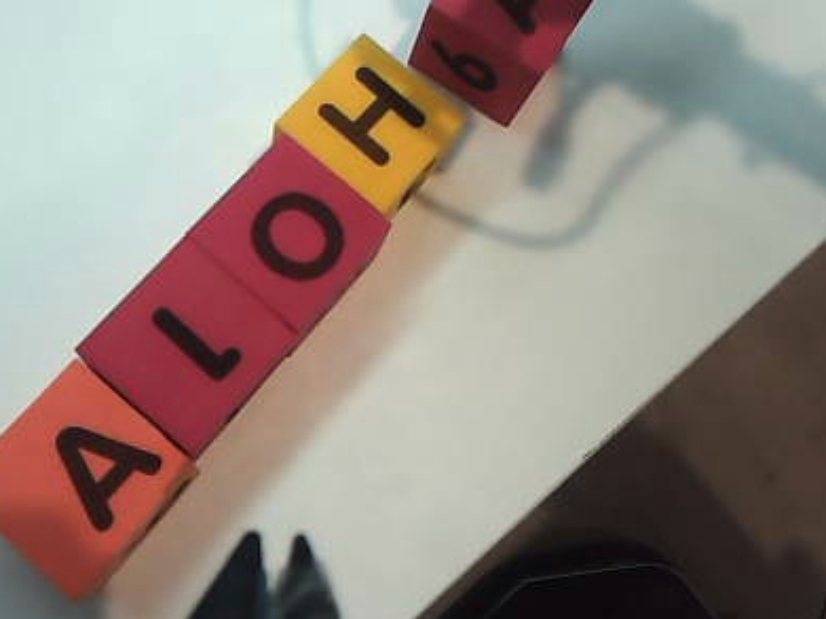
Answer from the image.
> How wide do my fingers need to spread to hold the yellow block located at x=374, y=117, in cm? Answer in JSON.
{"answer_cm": 5.2}
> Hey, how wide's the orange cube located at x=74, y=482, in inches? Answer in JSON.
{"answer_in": 2.0}
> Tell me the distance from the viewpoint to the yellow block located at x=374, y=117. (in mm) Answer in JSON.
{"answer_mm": 344}
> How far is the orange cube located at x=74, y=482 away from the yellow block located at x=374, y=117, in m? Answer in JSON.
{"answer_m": 0.156}
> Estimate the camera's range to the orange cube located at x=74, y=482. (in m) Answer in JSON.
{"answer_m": 0.290}
